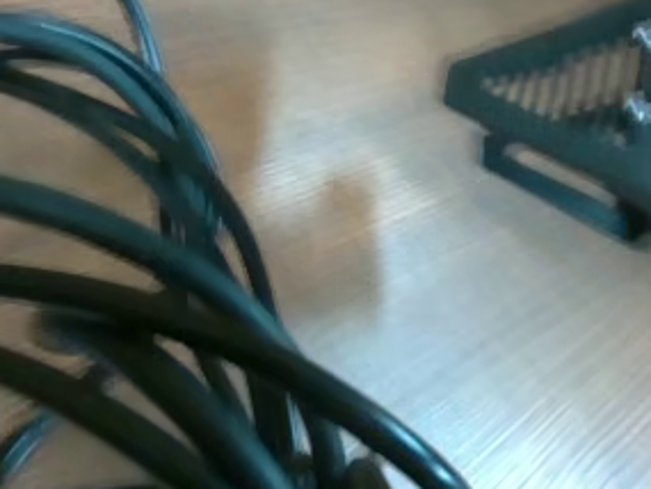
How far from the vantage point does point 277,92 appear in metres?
0.324

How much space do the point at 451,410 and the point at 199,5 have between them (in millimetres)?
220

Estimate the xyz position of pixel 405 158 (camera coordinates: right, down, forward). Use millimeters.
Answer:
(40, -43, 368)

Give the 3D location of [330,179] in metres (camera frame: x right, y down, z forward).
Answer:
(0.002, -0.030, 0.335)

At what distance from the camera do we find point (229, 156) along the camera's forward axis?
303 millimetres

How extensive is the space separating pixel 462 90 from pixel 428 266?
0.151m

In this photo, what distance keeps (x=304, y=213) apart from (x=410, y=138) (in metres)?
0.082

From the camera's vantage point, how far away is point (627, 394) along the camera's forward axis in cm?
46.5

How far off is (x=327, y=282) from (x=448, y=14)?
0.180m

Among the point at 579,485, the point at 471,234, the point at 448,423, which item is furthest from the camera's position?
the point at 579,485

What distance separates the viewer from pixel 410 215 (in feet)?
1.196

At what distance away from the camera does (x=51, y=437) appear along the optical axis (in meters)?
0.243

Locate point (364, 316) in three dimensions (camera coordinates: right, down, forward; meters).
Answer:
(0.018, 0.032, 0.336)

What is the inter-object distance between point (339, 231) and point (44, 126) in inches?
5.26

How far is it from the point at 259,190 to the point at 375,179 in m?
0.068

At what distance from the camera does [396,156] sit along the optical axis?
0.365m

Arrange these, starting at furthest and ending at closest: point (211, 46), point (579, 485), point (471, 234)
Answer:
point (579, 485) → point (471, 234) → point (211, 46)

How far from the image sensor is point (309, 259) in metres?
0.321

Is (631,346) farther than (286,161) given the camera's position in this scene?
Yes

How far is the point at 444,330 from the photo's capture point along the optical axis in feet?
1.207

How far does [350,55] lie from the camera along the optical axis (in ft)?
1.164

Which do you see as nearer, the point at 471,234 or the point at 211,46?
the point at 211,46

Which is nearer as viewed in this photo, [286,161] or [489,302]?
[286,161]
